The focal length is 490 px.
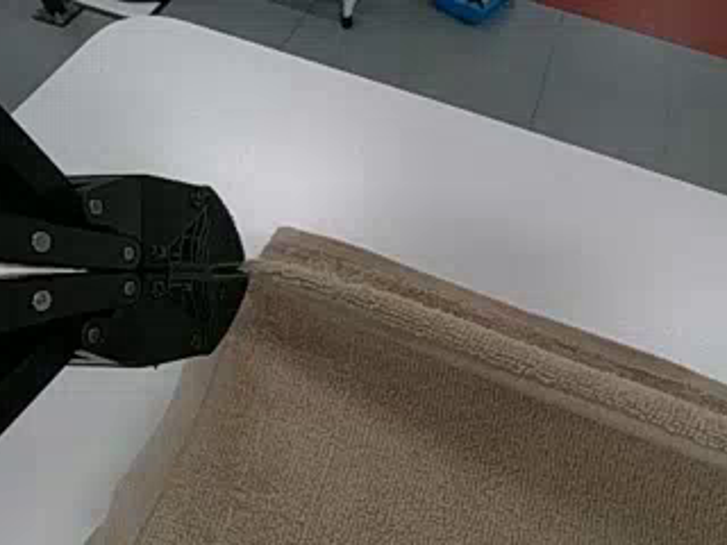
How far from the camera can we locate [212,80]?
318mm

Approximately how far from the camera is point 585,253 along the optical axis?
0.865 ft

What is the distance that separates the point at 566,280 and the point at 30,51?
175.2 centimetres

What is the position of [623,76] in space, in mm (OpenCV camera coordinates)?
(848, -641, 1517)

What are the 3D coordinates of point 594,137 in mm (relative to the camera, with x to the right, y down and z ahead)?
(680, -399, 1384)

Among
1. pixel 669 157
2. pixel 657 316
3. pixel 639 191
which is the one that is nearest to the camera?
pixel 657 316

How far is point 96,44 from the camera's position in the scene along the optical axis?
0.33 m

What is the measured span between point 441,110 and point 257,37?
4.746 feet

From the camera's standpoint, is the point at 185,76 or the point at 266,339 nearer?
the point at 266,339

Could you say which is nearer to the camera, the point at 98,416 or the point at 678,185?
the point at 98,416

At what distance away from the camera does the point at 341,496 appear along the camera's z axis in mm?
204

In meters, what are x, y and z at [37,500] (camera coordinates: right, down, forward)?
(-0.131, 0.092, 0.210)

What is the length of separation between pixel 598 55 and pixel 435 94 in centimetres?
60.9

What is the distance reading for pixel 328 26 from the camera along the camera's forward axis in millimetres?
1593

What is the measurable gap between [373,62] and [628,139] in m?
0.80

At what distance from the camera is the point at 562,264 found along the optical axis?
0.26 m

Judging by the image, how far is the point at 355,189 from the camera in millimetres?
281

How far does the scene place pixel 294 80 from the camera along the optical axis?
320 mm

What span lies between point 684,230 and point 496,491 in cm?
19.0

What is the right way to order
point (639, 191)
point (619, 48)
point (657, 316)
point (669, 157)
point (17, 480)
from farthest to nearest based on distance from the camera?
point (619, 48) > point (669, 157) > point (639, 191) > point (657, 316) > point (17, 480)

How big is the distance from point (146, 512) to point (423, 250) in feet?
0.56

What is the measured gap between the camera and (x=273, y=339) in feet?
0.76
